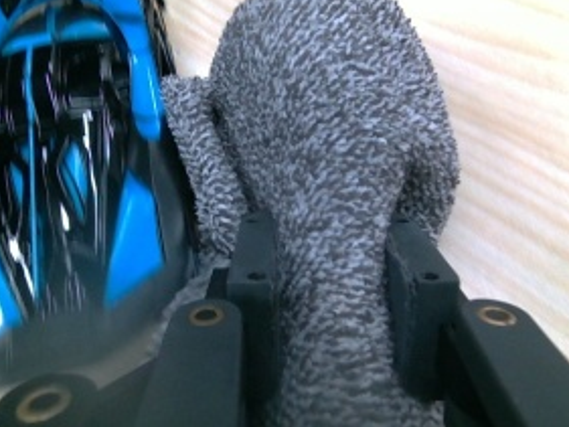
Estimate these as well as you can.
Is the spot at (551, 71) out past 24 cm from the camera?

Nope

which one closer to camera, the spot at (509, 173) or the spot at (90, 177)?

In the comparison between the spot at (509, 173) and the spot at (90, 177), the closer to the camera is the spot at (90, 177).

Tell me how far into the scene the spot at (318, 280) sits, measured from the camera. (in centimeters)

The camera's distance to the spot at (318, 280) comes out to 7.0 cm.

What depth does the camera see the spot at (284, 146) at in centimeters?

The depth at the spot at (284, 146) is 8.2 cm.

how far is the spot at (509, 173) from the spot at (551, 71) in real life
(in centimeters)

The estimated distance from the spot at (509, 173) to the spot at (551, 71) is 4.3 cm.

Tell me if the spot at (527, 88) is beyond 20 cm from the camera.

Nope

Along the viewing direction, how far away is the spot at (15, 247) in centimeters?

Looking through the camera, the spot at (15, 247) is about 10.0 cm away.

